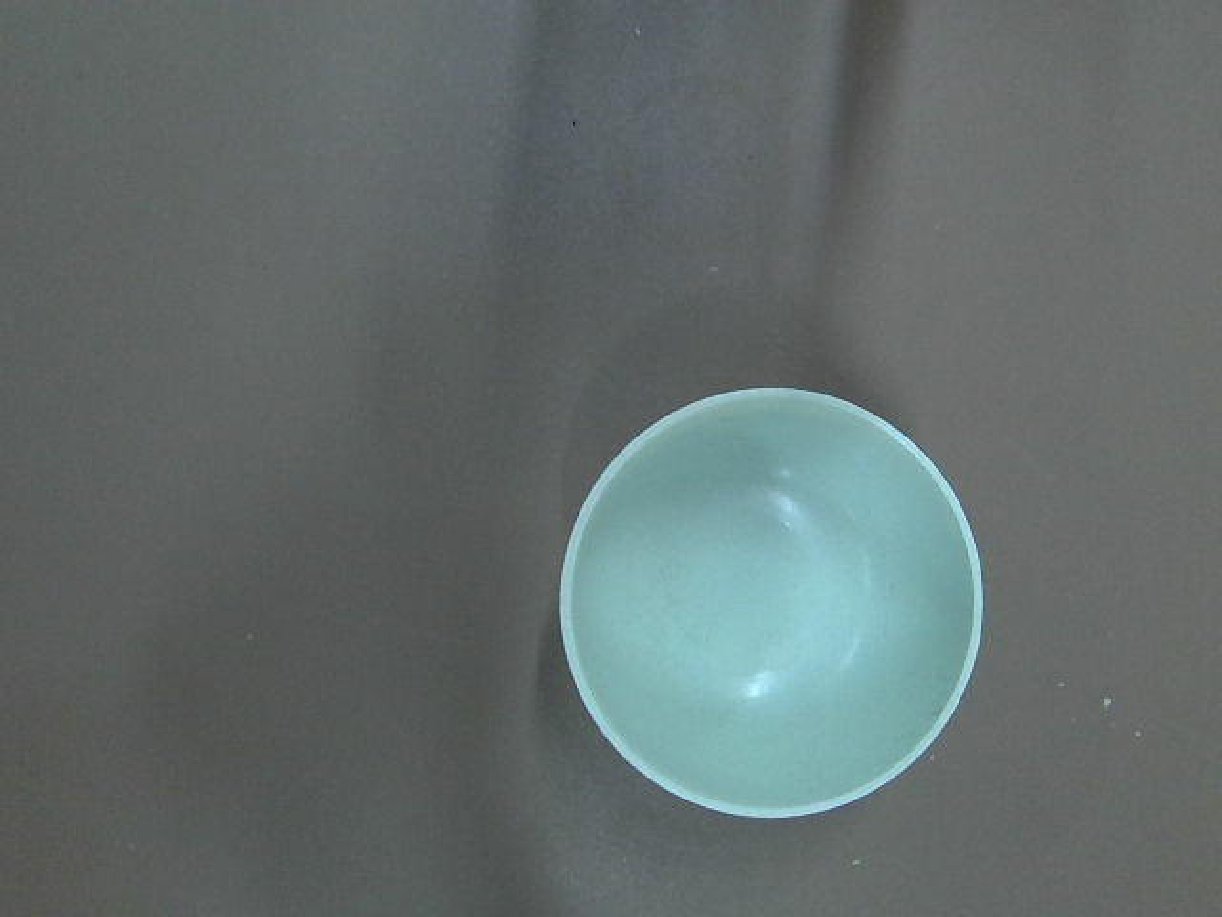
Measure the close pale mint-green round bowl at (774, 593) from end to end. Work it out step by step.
True size: about 13.5 cm
Opposite edges: (704, 400), (839, 806)
Size in pixels = sqrt((839 - 704)^2 + (806 - 400)^2) = 428 px
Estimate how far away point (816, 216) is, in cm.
34.3
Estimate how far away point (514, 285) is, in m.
0.33
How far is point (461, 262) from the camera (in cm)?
33.3
